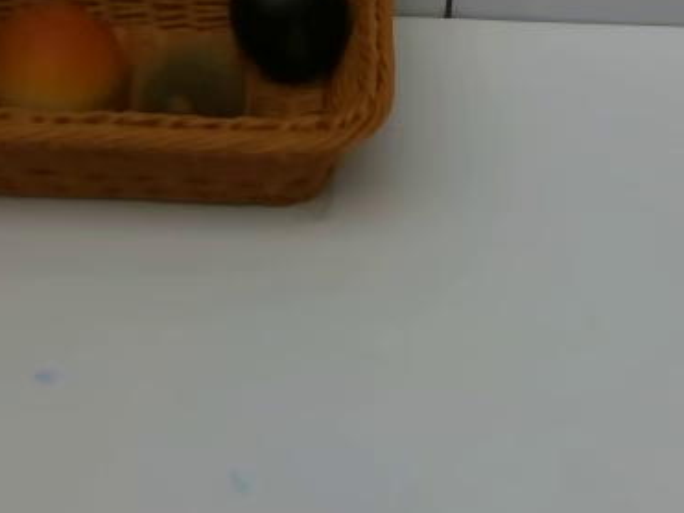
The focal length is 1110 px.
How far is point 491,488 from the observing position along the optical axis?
1.329 ft

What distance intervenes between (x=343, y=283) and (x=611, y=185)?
14.2 cm

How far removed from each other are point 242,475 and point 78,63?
0.196 m

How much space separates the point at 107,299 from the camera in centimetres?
47.1

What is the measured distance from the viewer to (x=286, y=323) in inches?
18.19

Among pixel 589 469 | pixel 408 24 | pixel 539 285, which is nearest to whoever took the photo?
pixel 589 469

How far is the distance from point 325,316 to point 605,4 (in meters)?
0.263

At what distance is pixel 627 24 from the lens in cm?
61.7

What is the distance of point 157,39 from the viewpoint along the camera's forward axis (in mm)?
586

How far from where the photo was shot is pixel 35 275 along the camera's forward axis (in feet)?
1.579

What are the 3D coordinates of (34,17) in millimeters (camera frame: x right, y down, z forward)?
(-135, -105, 502)

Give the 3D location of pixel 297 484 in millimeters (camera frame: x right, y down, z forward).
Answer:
(-16, 84, 406)

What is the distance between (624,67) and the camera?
59.2cm

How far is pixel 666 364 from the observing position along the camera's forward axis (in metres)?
0.447

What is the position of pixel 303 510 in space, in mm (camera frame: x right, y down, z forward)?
(-14, 92, 398)

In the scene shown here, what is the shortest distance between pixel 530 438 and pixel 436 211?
0.132 metres

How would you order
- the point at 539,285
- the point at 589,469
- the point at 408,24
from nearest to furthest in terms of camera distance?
the point at 589,469 → the point at 539,285 → the point at 408,24

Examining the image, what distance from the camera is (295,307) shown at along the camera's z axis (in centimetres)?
46.9

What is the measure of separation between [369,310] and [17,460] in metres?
0.152

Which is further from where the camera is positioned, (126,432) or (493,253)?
(493,253)

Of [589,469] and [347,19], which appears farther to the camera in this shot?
[347,19]

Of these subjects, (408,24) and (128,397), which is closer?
(128,397)

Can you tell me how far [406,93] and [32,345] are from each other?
23.3 centimetres
